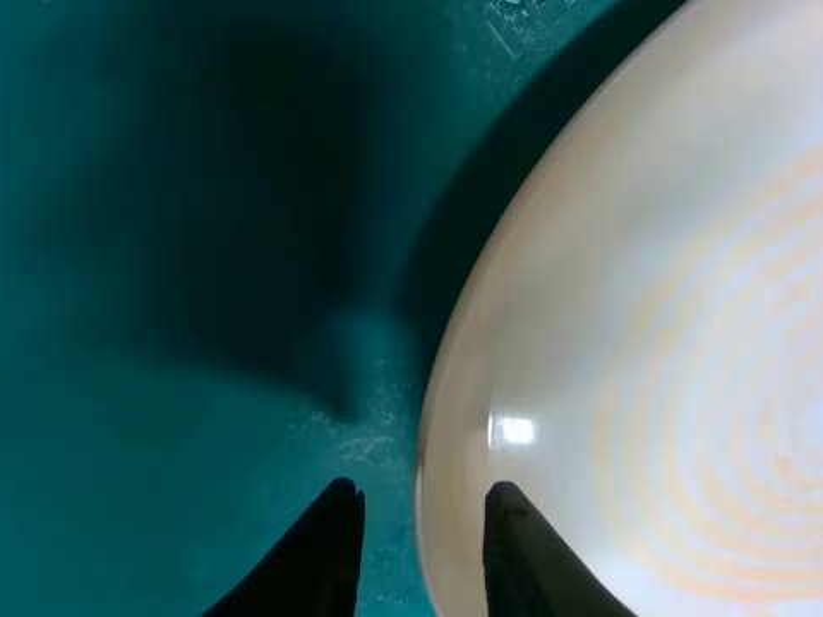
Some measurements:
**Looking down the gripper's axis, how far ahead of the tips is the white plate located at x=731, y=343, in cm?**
1.8 cm or so.

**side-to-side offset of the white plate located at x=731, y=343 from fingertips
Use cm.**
Roughly 5.7 cm to the right.

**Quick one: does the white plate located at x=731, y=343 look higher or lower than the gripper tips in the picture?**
The white plate located at x=731, y=343 is higher in the picture.

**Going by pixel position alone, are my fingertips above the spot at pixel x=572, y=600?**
Yes.

